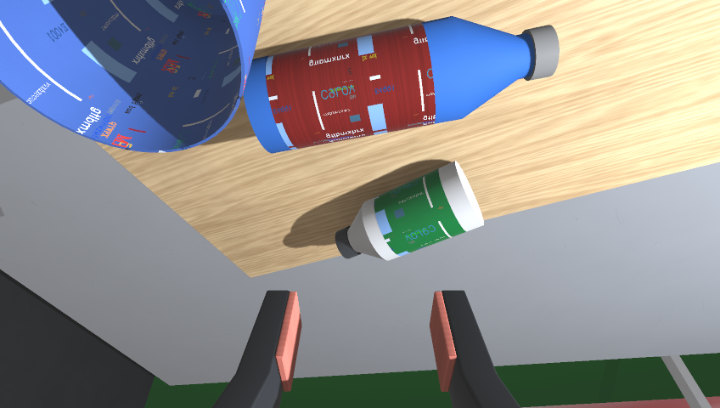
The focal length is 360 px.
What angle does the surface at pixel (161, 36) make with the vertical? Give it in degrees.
4

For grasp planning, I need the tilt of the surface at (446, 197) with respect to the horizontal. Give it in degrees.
55

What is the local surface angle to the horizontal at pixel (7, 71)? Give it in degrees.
88

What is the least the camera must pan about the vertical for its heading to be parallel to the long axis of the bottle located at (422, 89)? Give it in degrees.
81

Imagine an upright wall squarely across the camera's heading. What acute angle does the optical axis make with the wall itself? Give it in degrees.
47

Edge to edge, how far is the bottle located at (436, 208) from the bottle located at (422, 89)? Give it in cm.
5.8

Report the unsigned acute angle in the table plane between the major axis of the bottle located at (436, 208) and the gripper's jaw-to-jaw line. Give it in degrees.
31

